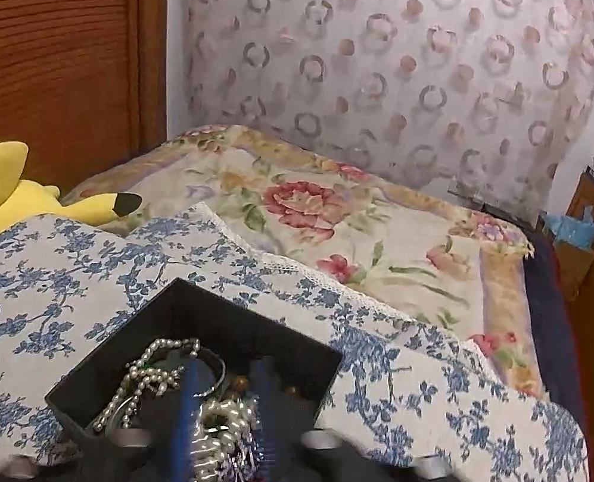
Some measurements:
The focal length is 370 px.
(1) How much more remote from the camera is the spot at pixel <126, 9> than the spot at pixel <15, 450>? [centimeters] Leave out the unit.
Solution: 77.9
(2) What depth would a depth sensor at the camera report for the spot at pixel <537, 303>? [centimeters] Leave out the unit.
Solution: 88.5
(3) Which of the spot at pixel <367, 257> or the spot at pixel <111, 141> is the shorter distance from the camera?
Solution: spot at pixel <367, 257>
(4) How far does the camera sit from the spot at pixel <415, 294>? [centimeters] Leave out the unit.
Solution: 82.7
(5) Tell me the distance from the camera to the spot at pixel <18, 478>. [centimeters] Leave out the unit.
Solution: 5.1
